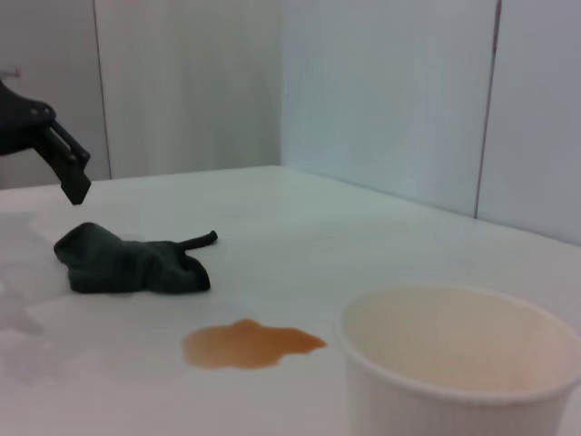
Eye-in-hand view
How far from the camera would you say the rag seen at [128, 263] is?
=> It's 0.390 meters away.
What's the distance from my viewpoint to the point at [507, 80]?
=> About 0.550 meters.
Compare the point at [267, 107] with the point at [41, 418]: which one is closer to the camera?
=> The point at [41, 418] is the nearer one.
